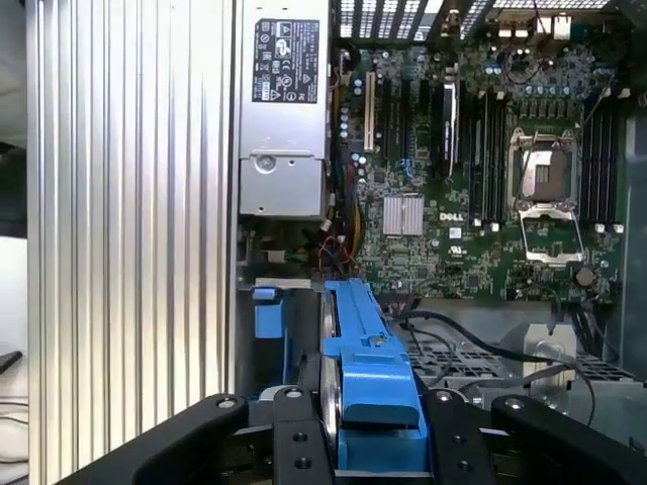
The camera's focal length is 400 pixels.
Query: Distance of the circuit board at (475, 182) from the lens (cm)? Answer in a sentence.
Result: The camera depth at the circuit board at (475, 182) is 44.6 cm.
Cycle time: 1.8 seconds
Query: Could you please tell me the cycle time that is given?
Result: 1.8 seconds
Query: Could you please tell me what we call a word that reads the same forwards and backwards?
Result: A palindrome
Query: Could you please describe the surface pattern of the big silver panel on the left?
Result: It has long parallel ridges running up and down.
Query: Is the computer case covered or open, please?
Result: Open, with its insides exposed
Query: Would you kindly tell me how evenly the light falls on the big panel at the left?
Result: The light is uneven, with bright reflections on some parts and duller grey on others.
